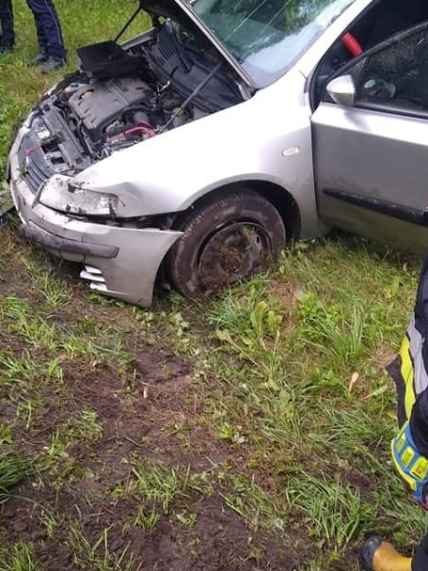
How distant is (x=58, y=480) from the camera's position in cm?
222

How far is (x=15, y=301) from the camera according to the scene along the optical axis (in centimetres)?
306

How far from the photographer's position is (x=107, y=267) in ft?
9.65

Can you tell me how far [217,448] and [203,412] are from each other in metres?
0.21

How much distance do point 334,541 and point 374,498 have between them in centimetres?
25

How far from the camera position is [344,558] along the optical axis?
2.00 metres

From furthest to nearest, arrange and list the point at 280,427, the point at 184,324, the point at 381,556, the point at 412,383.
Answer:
1. the point at 184,324
2. the point at 280,427
3. the point at 381,556
4. the point at 412,383

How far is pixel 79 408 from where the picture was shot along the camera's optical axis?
2.54 m

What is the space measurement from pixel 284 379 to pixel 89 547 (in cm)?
110

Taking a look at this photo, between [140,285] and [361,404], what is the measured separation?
1179mm

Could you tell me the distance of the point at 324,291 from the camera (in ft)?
10.4

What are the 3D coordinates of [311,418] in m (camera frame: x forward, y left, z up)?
(2.52, -0.41, -0.56)

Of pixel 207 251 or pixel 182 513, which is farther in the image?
pixel 207 251

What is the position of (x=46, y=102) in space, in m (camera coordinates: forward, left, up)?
(3.83, 0.98, 1.07)

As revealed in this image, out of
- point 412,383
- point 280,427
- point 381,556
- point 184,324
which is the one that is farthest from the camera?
point 184,324

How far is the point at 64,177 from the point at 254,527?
1810 millimetres

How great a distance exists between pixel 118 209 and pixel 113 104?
0.83 metres

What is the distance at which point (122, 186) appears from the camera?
2.80 m

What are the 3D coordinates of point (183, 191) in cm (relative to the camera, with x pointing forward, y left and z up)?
(284, 13, 42)

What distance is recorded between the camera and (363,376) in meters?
2.71

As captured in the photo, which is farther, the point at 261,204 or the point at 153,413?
the point at 261,204

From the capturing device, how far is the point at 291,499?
219 cm

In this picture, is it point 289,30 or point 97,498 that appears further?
point 289,30
